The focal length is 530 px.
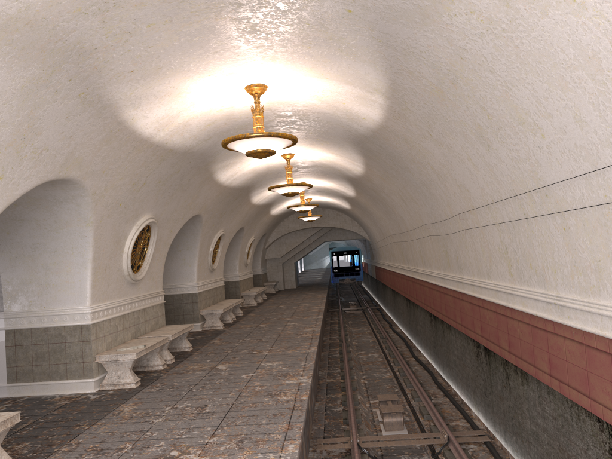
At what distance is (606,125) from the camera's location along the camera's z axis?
3.26 metres

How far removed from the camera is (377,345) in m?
16.0

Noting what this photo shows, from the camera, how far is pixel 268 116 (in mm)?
8538

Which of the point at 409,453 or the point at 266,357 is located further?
the point at 266,357

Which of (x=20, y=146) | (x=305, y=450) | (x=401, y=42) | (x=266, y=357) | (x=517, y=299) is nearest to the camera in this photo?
(x=401, y=42)

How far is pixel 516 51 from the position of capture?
11.8 ft

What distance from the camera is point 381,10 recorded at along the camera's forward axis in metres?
4.29

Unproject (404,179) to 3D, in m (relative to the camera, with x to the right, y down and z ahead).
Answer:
(1.79, -0.90, 9.57)

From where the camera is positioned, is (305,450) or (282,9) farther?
(305,450)

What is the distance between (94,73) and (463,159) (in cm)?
404

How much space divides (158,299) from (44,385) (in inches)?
125

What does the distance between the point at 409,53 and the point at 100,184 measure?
14.6ft

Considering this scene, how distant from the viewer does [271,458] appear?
15.1 feet

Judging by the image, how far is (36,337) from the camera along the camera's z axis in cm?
770

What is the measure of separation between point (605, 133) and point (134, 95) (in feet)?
15.5

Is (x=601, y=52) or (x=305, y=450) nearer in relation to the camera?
(x=601, y=52)

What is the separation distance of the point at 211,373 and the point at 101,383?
160 cm

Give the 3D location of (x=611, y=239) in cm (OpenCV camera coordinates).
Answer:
(214, 7, 371)

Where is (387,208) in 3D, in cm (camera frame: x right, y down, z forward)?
(215, -56, 1394)

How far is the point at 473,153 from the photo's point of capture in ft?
18.6

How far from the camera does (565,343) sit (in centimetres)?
475

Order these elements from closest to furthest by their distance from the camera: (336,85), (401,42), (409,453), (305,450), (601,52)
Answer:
(601,52) → (401,42) → (305,450) → (336,85) → (409,453)

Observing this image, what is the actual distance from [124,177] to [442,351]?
7261 mm
